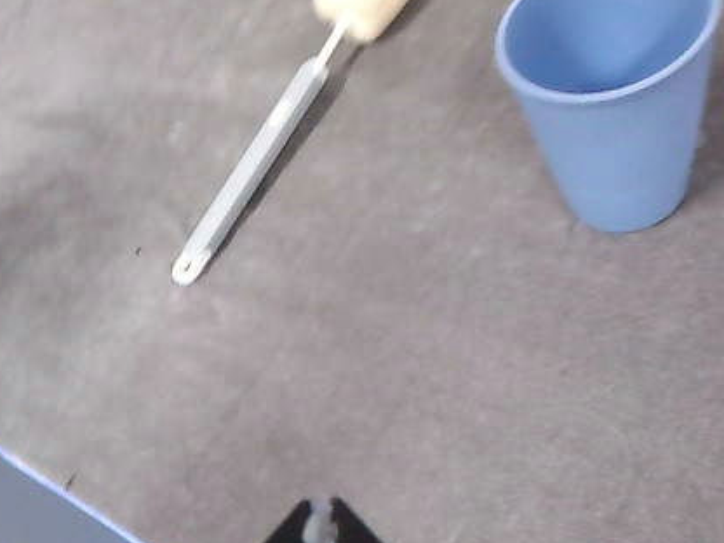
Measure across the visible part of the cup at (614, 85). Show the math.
True size: about 8.2 cm
Edges: (498, 64), (703, 101)
Size in pixels = sqrt((703 - 498)^2 + (101 - 64)^2) = 208 px
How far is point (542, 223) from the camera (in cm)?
40.6
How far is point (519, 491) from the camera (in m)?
0.351
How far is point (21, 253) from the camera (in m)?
0.564
